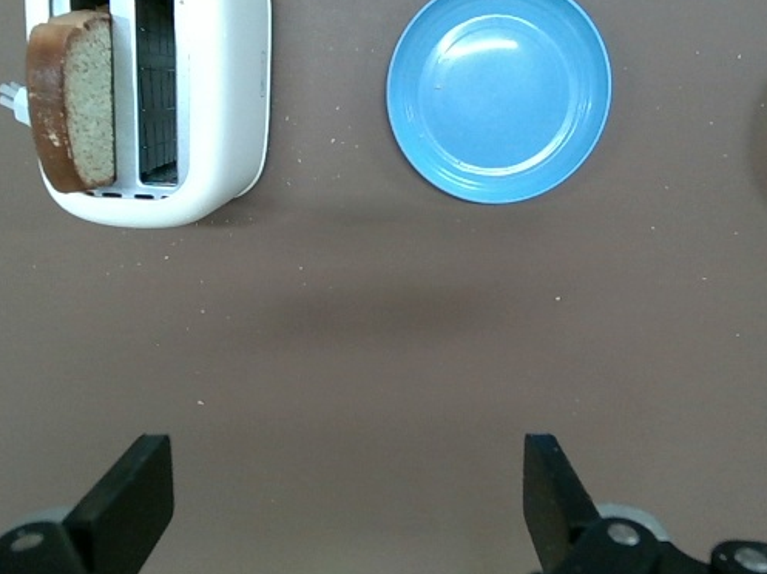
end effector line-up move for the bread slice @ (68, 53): Left by 6.5 inches; up by 5.5 inches
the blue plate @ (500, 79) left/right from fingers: Right by 4.4 inches
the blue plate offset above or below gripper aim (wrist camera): Up by 6.2 inches
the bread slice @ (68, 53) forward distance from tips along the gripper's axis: 6.8 inches
